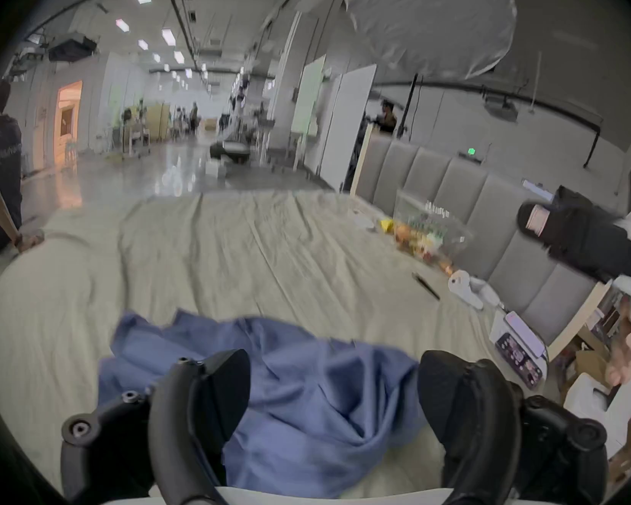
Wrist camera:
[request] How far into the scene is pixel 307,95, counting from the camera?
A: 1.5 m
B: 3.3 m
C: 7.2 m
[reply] B
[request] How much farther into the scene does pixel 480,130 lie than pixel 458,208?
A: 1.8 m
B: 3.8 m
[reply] B
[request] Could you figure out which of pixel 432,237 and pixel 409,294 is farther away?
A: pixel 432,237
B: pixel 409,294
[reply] A
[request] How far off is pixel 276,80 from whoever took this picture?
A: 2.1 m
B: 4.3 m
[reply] B
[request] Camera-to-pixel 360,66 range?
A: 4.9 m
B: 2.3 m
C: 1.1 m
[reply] A
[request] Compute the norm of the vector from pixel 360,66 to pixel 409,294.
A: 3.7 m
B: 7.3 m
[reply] B
